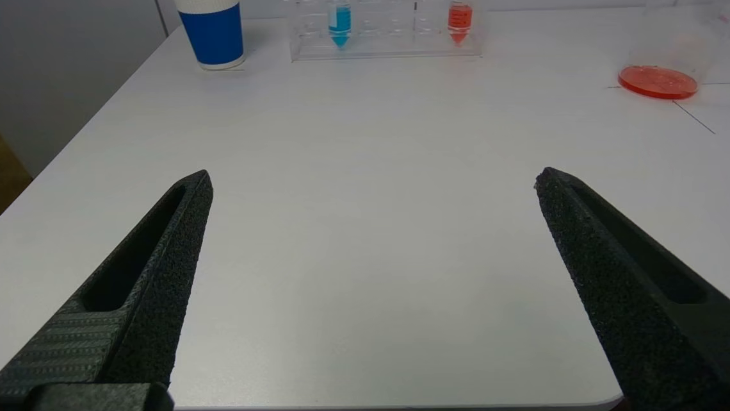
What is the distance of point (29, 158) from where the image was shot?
0.920 m

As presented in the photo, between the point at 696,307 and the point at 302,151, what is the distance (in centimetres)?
33.0

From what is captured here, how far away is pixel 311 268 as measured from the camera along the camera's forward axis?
0.278m

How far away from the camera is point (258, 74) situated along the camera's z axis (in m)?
0.497

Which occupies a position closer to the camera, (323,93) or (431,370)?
(431,370)

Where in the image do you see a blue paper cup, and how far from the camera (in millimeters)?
(209, 23), 461 millimeters

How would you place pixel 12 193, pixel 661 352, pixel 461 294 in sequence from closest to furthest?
pixel 661 352, pixel 461 294, pixel 12 193

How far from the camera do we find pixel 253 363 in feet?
0.757

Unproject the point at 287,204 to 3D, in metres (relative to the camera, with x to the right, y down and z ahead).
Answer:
(-0.062, -0.001, 0.326)

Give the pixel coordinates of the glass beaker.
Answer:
(678, 37)

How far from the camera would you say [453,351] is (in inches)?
9.28

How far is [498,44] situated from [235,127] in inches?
14.38

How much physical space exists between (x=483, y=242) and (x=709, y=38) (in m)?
0.338

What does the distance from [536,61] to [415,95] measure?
0.179 m

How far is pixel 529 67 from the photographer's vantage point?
50.0 cm

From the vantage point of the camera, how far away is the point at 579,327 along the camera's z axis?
0.808 ft

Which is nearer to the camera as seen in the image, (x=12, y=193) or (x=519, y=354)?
(x=519, y=354)

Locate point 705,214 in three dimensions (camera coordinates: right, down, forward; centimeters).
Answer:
(25.2, 0.6, 31.5)

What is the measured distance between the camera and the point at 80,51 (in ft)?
2.396
